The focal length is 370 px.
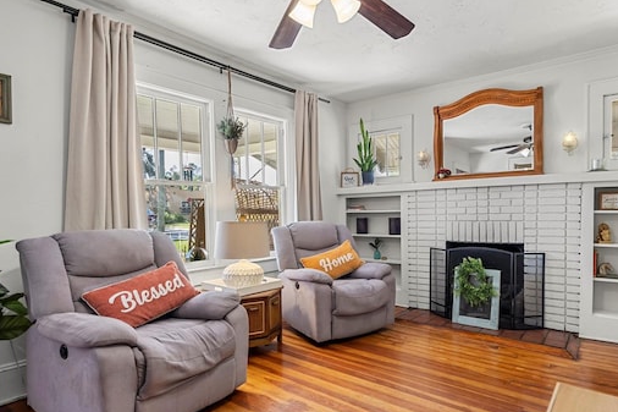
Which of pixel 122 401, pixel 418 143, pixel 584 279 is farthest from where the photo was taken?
pixel 418 143

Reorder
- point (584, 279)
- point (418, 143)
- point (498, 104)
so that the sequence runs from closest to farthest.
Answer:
point (584, 279) → point (498, 104) → point (418, 143)

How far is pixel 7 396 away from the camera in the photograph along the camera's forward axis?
241cm

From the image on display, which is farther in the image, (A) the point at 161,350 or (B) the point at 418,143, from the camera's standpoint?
(B) the point at 418,143

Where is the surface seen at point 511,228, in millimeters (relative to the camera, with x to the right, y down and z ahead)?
(2050, 223, 3627)

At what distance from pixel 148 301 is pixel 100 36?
6.04ft

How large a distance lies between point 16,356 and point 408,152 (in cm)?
394

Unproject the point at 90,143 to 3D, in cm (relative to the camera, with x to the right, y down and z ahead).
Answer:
(-148, -43, 269)

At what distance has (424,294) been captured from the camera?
4.18 meters

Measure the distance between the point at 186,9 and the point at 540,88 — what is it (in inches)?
128

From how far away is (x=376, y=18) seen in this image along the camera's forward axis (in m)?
2.00

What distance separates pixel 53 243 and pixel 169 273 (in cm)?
64

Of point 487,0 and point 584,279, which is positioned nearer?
point 487,0

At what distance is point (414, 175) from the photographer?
4463 mm

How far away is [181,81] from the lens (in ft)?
10.8

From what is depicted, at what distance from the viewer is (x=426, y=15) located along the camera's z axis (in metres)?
2.69

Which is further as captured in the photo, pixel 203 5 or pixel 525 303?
pixel 525 303

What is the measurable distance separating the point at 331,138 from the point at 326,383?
3125 mm

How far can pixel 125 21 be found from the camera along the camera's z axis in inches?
113

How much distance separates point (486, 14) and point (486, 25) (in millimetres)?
184

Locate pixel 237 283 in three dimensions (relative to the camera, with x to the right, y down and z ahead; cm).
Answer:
(-53, 58, 290)

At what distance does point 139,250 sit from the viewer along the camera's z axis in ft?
8.50

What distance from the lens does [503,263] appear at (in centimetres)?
355
